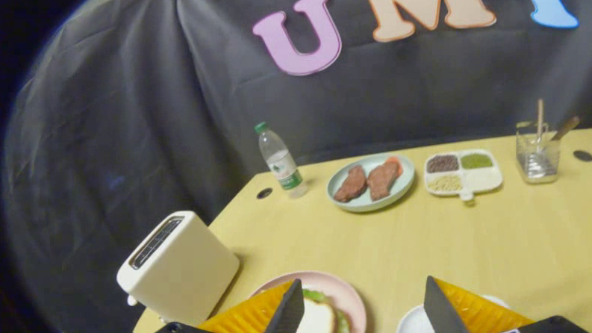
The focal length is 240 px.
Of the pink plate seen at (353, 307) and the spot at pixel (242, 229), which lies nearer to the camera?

That's the pink plate seen at (353, 307).

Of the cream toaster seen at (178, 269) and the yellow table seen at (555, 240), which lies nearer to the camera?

That's the yellow table.

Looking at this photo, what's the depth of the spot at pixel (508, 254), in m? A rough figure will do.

Roughly 0.22 m.

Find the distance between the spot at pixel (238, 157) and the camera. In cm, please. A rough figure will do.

Its depth is about 104 cm.

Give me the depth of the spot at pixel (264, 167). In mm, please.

The depth is 1021 mm.

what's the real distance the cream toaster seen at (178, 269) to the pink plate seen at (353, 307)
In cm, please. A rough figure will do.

It comes to 30 cm.

